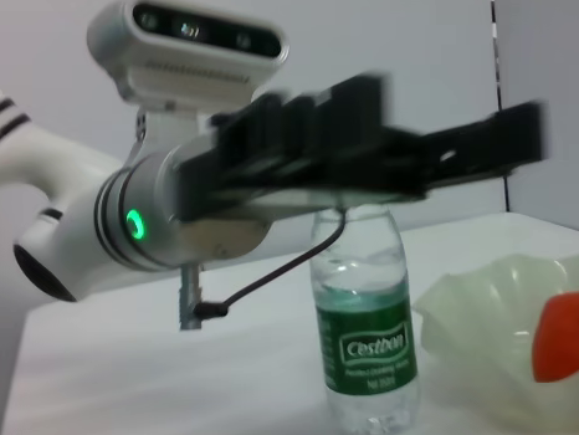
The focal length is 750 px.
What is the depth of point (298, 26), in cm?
89.5
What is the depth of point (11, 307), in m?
0.835
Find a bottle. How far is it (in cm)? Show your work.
Position in the image: (359, 275)
Endpoints: (318, 326), (410, 317)
Size in pixels = sqrt((410 - 318)^2 + (326 - 317)^2) = 92 px
Physical size ≈ 5.6 cm
Depth = focal length * physical size / size in pixels = 750 * 5.6 / 92 = 45.7 cm
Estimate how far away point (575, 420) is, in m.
0.429
